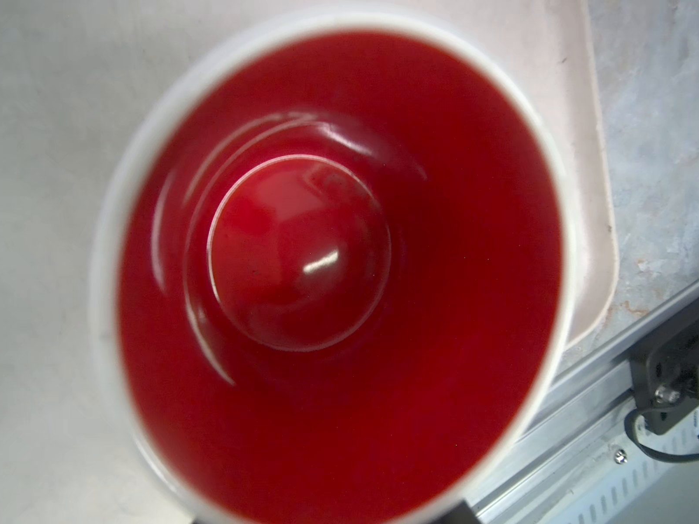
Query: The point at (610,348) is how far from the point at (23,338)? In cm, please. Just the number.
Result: 31.3
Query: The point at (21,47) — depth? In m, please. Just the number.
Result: 0.087
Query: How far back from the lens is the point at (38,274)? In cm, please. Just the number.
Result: 9.5
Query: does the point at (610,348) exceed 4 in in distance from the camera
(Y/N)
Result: Y
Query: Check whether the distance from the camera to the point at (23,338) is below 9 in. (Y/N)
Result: Y
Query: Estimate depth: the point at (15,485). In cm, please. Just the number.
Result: 10.0
